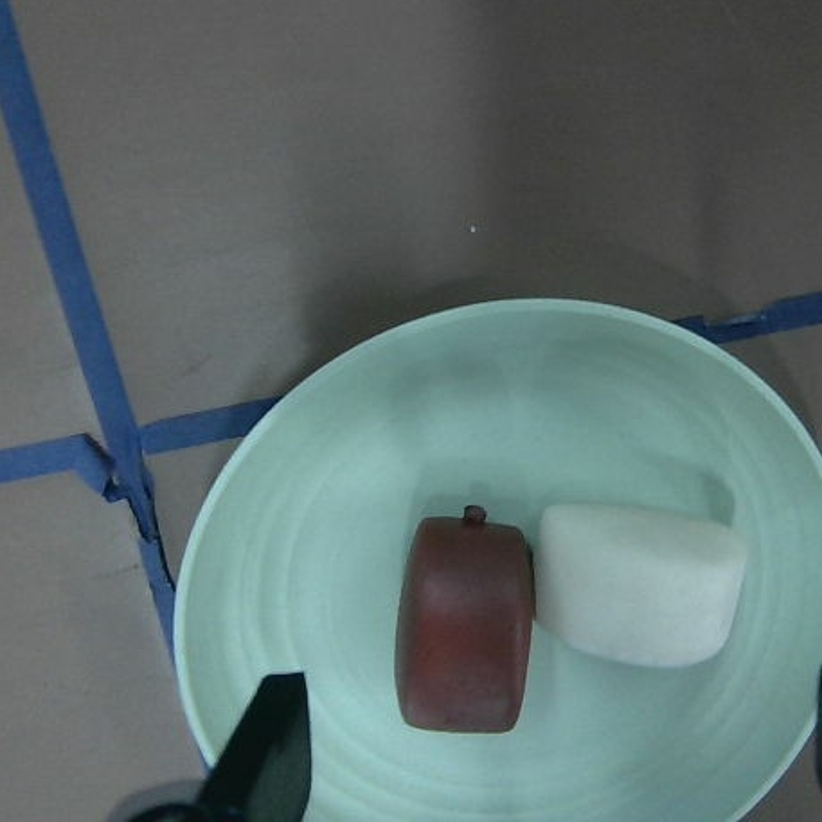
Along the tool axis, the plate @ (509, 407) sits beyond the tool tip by 9.4 cm.
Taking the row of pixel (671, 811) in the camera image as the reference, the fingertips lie above it.
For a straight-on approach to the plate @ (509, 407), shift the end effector 0.8 cm left and 4.3 cm up.
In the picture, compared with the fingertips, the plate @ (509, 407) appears higher.
